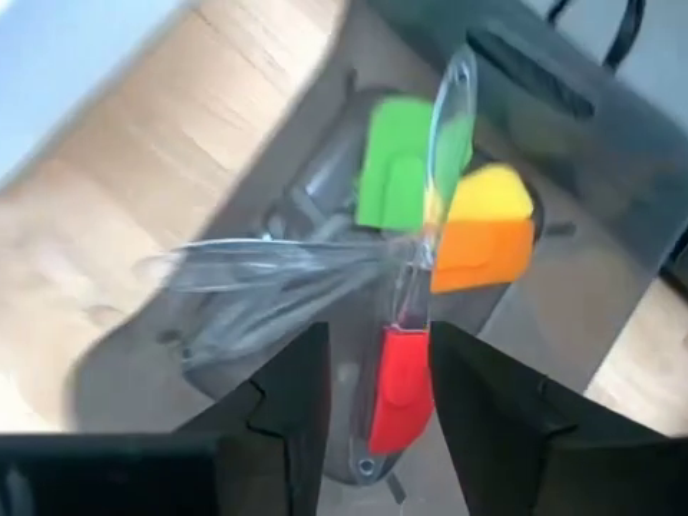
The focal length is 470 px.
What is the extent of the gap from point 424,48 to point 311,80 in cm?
5.9

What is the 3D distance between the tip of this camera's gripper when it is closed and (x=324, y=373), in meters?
0.025

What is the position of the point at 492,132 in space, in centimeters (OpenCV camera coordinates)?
(7.4, -6.3, 23.5)

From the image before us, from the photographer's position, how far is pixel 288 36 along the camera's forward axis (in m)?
0.232

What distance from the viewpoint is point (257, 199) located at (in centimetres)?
22.3

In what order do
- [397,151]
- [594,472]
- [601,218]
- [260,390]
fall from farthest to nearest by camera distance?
[601,218]
[397,151]
[260,390]
[594,472]

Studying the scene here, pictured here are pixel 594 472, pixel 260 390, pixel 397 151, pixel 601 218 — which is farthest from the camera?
pixel 601 218

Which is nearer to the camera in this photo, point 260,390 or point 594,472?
point 594,472

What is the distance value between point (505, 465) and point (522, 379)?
1.3cm

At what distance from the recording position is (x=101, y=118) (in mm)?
220

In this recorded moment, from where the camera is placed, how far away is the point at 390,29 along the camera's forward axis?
0.235 meters

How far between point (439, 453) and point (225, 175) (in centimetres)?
17.0

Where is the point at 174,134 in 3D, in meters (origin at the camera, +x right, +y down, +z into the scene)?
(-0.083, -0.060, 0.223)

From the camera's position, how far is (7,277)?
0.211 meters

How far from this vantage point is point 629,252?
0.239 metres

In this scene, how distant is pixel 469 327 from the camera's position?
22.7cm

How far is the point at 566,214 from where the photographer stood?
0.236 m

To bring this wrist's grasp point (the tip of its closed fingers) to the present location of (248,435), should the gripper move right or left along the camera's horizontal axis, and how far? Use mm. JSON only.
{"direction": "left", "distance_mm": 19}

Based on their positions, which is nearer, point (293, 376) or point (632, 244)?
point (293, 376)

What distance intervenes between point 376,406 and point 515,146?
14.6 centimetres

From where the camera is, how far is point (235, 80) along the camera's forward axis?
0.228m

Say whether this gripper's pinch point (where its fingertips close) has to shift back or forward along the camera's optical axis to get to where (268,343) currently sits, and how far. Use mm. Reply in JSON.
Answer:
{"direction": "forward", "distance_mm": 110}

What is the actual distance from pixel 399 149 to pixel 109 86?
0.143 m

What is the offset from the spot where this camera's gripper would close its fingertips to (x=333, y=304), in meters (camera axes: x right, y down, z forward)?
(-0.013, 0.003, 0.113)

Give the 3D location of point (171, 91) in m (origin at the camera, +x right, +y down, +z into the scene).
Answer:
(-0.084, -0.082, 0.224)

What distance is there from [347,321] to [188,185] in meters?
0.101

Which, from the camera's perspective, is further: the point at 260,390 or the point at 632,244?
the point at 632,244
